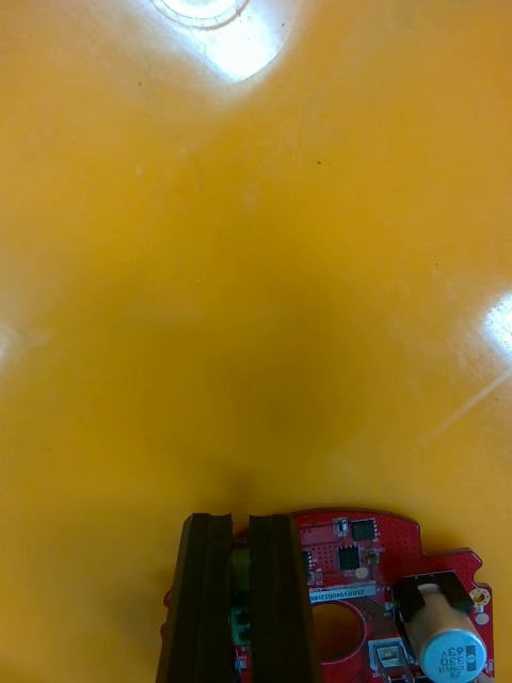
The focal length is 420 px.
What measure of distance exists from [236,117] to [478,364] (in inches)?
2.94

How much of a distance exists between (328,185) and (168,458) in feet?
0.23

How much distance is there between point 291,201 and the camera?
8.2 centimetres

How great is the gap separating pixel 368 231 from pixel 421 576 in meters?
0.09

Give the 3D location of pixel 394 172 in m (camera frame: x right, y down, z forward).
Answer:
(0.029, -0.031, 0.081)

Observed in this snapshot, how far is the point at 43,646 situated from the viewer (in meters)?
0.12

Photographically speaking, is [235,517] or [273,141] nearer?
[273,141]

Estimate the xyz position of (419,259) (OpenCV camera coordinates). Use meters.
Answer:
(0.036, -0.015, 0.087)

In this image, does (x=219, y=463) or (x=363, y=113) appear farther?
(x=219, y=463)

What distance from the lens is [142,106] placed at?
7.6 centimetres

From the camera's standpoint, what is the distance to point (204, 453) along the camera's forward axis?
101 millimetres

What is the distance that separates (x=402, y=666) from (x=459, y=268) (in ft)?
0.35

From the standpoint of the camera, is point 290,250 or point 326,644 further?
point 326,644

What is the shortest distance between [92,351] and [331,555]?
79 mm

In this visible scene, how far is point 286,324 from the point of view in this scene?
0.298 feet

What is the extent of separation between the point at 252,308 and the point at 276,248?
0.01 meters

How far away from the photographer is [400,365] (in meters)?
0.10

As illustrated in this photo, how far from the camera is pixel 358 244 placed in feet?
0.28

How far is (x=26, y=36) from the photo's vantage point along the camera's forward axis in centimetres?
7.1

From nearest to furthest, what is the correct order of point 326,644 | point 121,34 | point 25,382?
point 121,34 → point 25,382 → point 326,644

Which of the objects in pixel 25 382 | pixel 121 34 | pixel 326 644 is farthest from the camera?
pixel 326 644

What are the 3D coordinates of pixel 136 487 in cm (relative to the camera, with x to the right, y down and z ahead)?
(-2.7, 3.9, 10.4)

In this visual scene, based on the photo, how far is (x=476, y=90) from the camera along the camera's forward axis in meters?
0.08
